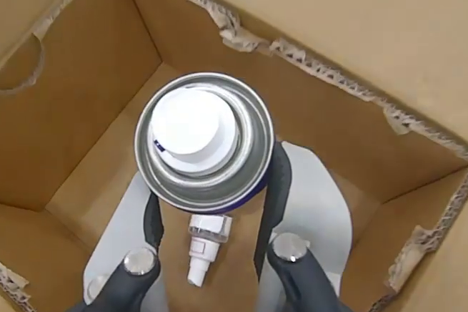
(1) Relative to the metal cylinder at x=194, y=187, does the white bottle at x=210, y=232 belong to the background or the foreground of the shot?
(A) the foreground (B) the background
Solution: B
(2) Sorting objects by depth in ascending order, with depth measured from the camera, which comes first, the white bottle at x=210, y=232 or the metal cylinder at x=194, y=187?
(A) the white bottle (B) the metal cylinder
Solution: B
